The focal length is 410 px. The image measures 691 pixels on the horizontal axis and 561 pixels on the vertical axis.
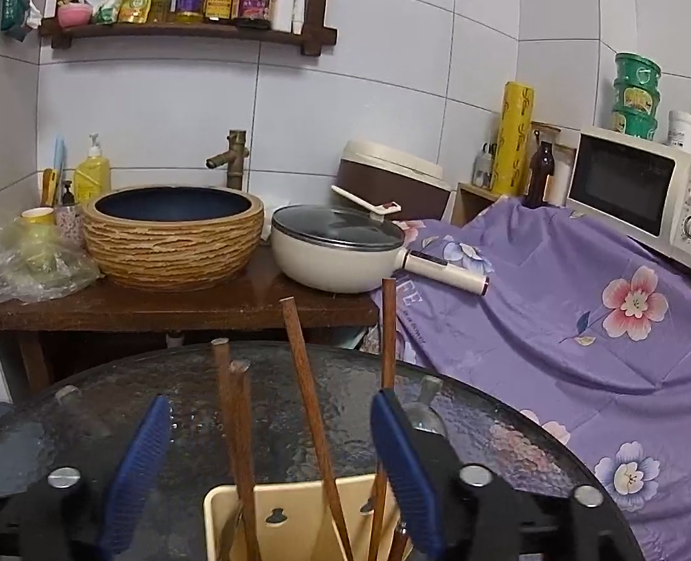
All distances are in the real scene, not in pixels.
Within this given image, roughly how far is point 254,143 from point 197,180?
7.28 inches

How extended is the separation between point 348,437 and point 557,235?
798mm

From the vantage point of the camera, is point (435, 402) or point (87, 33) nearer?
point (435, 402)

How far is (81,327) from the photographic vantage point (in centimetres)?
61.3

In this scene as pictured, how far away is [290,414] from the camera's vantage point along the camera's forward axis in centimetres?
49.0

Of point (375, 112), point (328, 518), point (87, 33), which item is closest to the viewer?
point (328, 518)

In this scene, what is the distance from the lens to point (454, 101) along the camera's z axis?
1.223 m

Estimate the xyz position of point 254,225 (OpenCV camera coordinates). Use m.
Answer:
(-0.176, -0.108, 0.785)

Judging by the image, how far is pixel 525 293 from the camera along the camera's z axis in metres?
0.877

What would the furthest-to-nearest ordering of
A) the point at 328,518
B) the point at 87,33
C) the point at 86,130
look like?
the point at 86,130, the point at 87,33, the point at 328,518

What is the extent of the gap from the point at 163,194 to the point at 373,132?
2.063 ft

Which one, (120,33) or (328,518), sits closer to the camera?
(328,518)

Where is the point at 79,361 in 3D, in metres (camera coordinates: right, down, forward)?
(-0.619, 0.193, 0.808)

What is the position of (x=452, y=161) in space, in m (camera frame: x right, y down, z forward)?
(0.367, -0.393, 1.305)

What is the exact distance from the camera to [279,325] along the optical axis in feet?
2.457

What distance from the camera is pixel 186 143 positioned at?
3.231 feet

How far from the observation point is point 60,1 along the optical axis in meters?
0.640

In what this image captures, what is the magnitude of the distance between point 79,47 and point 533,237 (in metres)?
1.283

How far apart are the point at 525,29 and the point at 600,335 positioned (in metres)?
1.084

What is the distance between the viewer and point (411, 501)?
83 millimetres

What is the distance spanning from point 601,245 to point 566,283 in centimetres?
13.1

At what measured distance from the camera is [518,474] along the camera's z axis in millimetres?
440

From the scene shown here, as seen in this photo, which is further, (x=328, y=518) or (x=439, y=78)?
(x=439, y=78)
